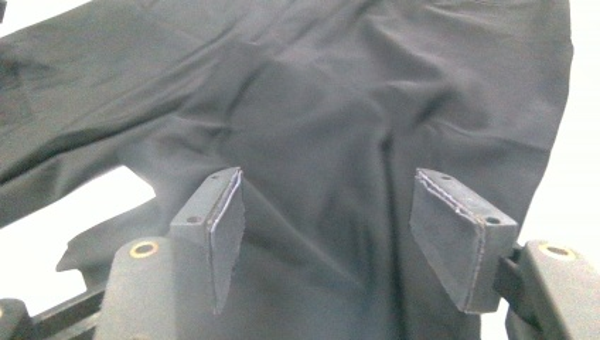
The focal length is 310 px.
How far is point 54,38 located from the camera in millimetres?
252

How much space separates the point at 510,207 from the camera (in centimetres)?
15.8

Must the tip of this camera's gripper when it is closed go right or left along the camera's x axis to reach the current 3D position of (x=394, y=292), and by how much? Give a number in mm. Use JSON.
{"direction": "right", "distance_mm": 28}

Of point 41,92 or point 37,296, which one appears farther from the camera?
point 41,92

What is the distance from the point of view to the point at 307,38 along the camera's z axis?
243mm

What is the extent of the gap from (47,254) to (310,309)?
133mm

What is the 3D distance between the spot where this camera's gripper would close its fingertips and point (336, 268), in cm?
4.3

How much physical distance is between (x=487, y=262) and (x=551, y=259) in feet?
0.04

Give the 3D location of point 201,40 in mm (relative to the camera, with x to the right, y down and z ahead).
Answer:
(-78, -103, 245)

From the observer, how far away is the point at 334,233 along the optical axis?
15.4cm

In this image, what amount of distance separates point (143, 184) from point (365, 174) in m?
0.12

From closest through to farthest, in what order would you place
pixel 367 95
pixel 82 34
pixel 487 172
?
pixel 487 172 → pixel 367 95 → pixel 82 34

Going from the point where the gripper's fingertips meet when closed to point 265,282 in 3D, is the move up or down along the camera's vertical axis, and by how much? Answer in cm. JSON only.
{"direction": "down", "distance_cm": 4.2}

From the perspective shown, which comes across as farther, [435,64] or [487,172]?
[435,64]

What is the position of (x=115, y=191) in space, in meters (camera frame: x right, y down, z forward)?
(-0.101, 0.012, 0.168)

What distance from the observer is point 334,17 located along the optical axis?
259mm

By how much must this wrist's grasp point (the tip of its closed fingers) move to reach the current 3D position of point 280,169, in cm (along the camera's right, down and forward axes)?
(-1.9, -0.7, 6.3)

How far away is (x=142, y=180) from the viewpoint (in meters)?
0.17

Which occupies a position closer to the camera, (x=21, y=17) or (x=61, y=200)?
(x=61, y=200)

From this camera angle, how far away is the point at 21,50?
0.24m

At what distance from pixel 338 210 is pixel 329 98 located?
0.08 meters

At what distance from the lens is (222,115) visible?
0.652 feet

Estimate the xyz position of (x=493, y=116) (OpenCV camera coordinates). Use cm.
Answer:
(12.2, -3.3, 19.2)

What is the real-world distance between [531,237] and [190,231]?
0.17 meters

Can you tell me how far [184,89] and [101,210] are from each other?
95 millimetres

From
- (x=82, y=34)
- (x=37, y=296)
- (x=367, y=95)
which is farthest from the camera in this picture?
(x=82, y=34)

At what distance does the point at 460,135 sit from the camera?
18.4 cm
